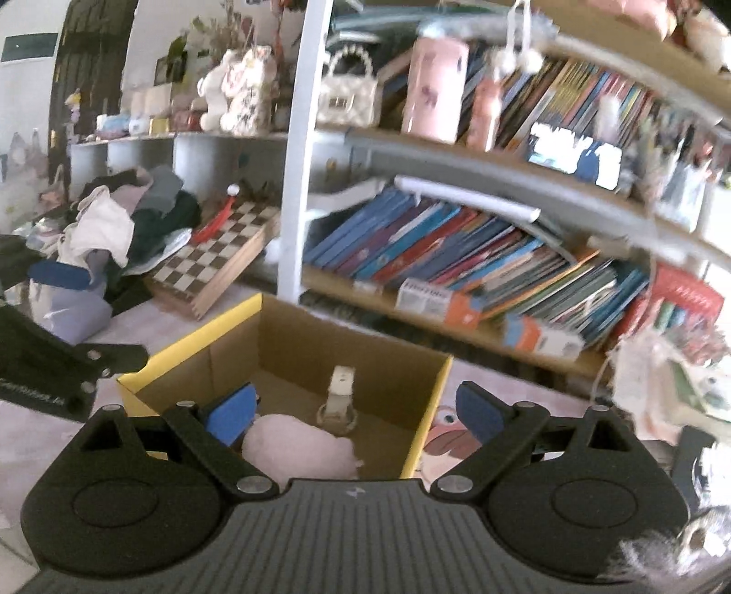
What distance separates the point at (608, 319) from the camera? Roughly 19.5 inches.
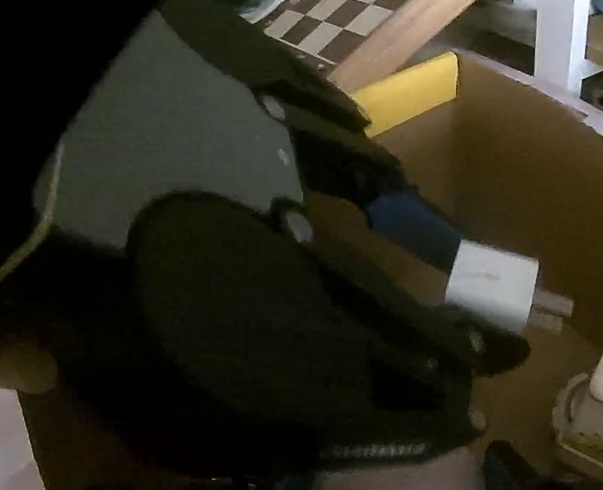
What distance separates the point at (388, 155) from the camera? Roughly 6.4 inches.
